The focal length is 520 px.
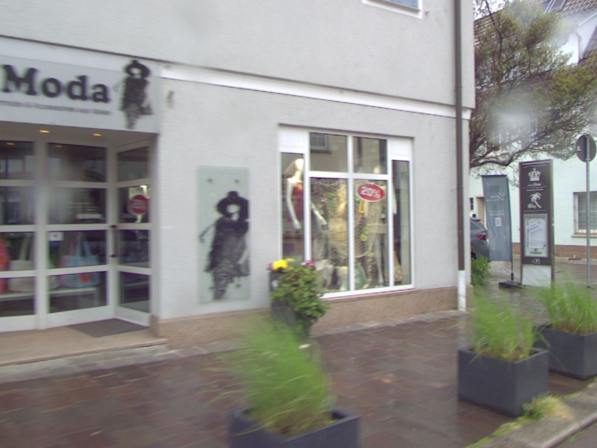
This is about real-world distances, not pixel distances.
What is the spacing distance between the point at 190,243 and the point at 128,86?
1736 mm

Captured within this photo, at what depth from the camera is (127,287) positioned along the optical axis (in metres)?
7.00

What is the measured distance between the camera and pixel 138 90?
5436 millimetres

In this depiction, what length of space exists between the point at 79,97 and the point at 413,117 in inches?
179

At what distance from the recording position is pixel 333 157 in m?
10.9

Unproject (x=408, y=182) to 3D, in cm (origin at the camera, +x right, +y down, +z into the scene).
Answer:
(166, -60, 780)

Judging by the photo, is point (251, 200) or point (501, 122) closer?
point (251, 200)

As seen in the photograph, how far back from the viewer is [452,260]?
314 inches

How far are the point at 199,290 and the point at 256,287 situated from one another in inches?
28.3

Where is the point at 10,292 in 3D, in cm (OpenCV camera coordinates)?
(-355, 81, 644)

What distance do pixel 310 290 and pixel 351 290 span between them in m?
0.66

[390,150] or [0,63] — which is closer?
[0,63]

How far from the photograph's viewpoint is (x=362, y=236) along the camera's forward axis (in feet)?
30.8

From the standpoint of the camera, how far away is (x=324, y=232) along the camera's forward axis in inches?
292

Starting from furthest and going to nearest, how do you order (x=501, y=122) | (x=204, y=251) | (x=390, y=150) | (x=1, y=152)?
(x=1, y=152)
(x=501, y=122)
(x=390, y=150)
(x=204, y=251)

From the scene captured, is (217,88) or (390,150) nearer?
(217,88)

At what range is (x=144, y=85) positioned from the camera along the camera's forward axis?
5.49m

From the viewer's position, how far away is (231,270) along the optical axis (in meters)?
6.03

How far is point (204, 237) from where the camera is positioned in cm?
589

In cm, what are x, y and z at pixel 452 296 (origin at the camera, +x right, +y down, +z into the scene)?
(234, 106, 788)

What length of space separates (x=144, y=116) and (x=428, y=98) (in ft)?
13.8

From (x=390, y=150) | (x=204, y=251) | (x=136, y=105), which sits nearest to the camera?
(x=136, y=105)

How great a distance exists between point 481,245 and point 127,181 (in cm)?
987
